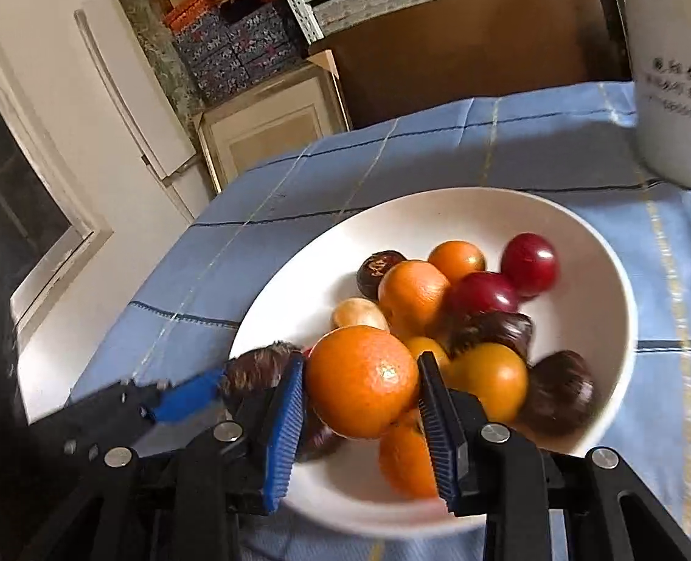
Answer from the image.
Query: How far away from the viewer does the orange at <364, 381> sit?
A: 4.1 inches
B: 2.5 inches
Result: A
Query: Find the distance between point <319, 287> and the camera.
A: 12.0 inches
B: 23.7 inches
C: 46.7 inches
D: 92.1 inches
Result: A
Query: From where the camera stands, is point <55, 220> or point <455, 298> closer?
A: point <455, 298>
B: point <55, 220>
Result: A
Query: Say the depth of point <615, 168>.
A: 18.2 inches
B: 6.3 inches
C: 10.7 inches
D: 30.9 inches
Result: C
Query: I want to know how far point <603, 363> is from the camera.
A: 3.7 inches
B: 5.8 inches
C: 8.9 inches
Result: B
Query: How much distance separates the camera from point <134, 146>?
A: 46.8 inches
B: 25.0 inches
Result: A
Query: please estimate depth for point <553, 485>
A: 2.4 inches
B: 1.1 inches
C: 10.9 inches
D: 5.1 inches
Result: A
